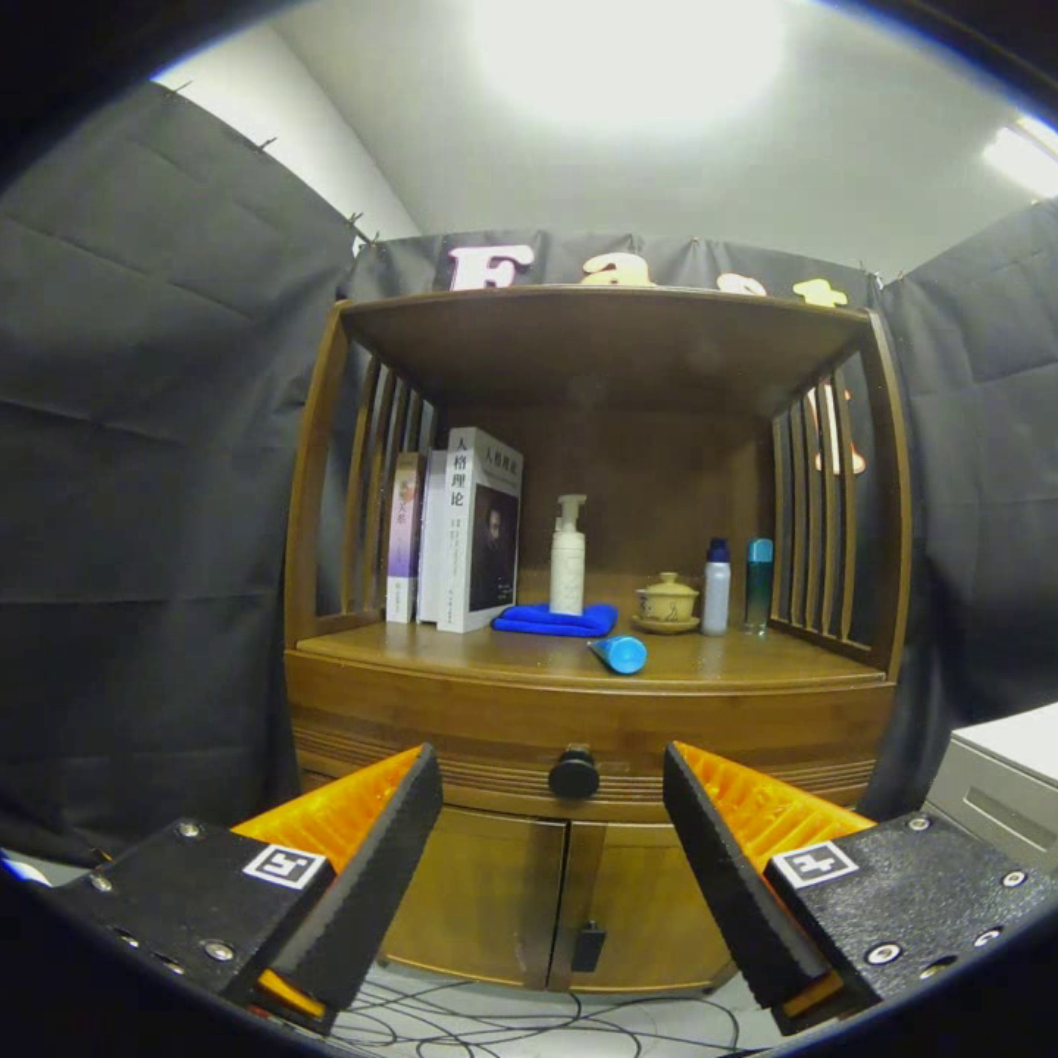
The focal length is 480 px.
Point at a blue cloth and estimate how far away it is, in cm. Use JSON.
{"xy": [528, 619], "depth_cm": 57.5}
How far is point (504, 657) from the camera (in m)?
0.436
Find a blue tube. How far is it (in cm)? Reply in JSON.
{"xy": [619, 651], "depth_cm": 38.2}
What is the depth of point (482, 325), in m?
0.459
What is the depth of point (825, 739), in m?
0.321
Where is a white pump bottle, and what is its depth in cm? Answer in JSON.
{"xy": [567, 541], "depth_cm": 62.0}
